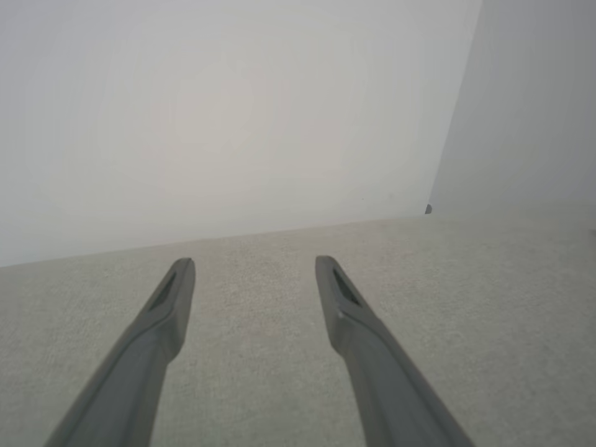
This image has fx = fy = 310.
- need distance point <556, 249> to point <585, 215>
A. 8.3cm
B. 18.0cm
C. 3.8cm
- B.
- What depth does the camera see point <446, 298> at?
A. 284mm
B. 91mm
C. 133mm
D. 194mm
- A.
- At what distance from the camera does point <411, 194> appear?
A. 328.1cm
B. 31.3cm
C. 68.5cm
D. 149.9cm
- C.
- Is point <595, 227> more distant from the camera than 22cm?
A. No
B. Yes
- B.
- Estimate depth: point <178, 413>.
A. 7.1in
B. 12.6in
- A.
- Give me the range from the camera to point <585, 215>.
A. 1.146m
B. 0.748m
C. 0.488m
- C.
